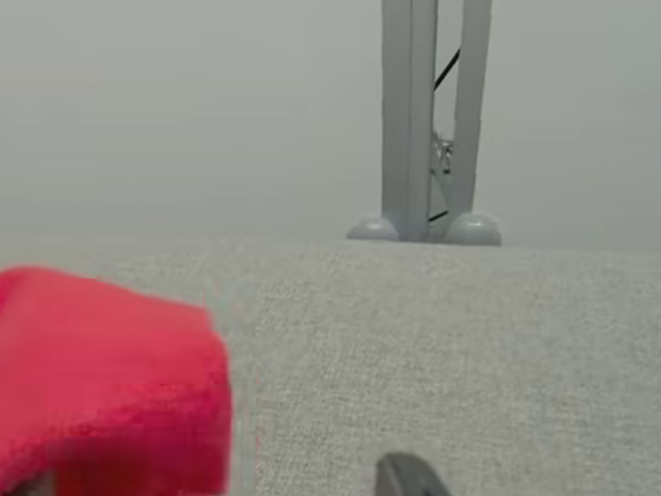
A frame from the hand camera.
What's the z-distance of the spot at pixel (533, 50) from the camera? Report lengths in millimetres.
about 585 millimetres

Which is the more distant of the spot at pixel (284, 38) and the spot at pixel (371, 369)?
the spot at pixel (284, 38)

Estimate the camera's range to the spot at pixel (117, 28). Report lengths in millimetres.
about 613 millimetres

Can you tell me which is farther away, the spot at pixel (272, 389) or the spot at pixel (180, 205)?
the spot at pixel (180, 205)

